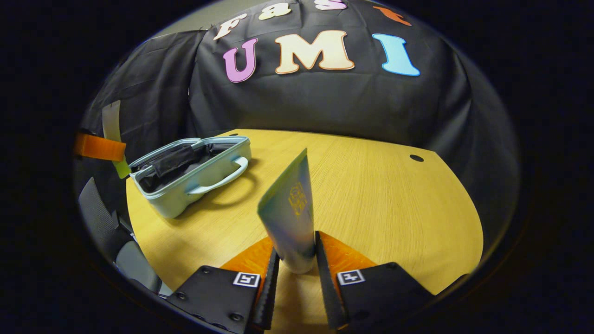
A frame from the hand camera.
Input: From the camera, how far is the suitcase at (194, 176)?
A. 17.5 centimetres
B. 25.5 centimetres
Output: B.
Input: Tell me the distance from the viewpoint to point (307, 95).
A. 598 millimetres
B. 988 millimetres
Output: A.
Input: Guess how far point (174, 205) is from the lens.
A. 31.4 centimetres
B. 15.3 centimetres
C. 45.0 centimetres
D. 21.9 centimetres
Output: D.
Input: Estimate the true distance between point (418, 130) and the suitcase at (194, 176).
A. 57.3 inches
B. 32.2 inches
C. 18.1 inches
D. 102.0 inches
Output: B.
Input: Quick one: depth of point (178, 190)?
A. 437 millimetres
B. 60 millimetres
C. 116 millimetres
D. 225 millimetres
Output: D.
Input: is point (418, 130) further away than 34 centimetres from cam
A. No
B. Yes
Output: B.
